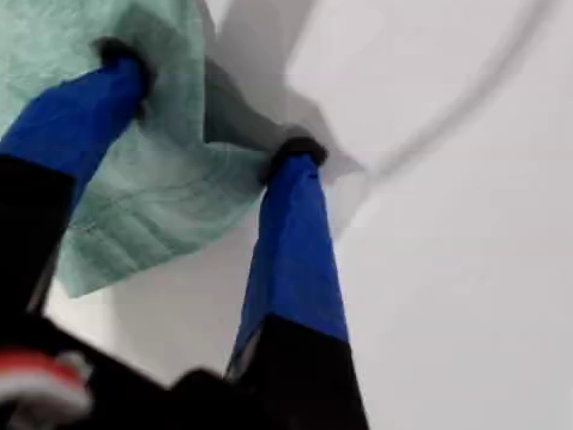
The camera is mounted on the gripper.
Can you tell how far the spot at pixel (x=367, y=11) is from the camera in cm? No need to be exact. Spell it out. -> Fifteen centimetres
For the spot at pixel (x=439, y=418) and the spot at pixel (x=224, y=5), which is farther from the camera? -> The spot at pixel (x=439, y=418)
Could you estimate how far the spot at pixel (x=396, y=387) is from the camera in cm? No need to be exact. Spell it out. -> Twenty-two centimetres
